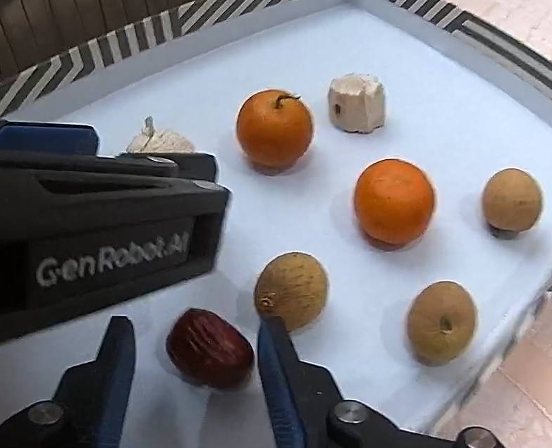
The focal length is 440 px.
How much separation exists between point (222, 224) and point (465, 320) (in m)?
0.084

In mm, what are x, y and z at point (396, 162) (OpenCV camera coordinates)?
(46, -23, 158)

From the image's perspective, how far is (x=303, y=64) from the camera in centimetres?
24.1

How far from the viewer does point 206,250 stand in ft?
0.277

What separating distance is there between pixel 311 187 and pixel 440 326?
83 mm

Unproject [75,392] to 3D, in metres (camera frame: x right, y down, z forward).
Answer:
(-0.041, 0.036, 0.079)

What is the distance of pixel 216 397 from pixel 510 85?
23.5 centimetres

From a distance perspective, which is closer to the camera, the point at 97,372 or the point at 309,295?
the point at 97,372

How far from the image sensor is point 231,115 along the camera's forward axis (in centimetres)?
21.0

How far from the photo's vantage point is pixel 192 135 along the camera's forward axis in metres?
0.201

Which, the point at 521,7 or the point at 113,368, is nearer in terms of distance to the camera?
the point at 113,368

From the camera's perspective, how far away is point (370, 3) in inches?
10.99

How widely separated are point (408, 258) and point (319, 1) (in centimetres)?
20.4

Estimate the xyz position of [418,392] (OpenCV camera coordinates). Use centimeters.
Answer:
(4.8, 5.4, 12.9)

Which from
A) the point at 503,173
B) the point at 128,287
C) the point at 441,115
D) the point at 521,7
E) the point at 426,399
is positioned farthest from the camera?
the point at 521,7

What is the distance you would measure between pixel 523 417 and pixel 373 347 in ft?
0.208

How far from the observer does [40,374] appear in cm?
12.6

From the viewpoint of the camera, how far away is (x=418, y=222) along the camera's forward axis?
0.151 meters

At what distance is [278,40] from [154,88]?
8.7cm

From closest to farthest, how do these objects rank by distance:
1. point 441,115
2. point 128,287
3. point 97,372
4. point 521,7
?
point 128,287
point 97,372
point 441,115
point 521,7

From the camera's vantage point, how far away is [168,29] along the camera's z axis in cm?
21.9

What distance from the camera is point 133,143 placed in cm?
17.0

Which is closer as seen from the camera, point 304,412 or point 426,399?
point 304,412
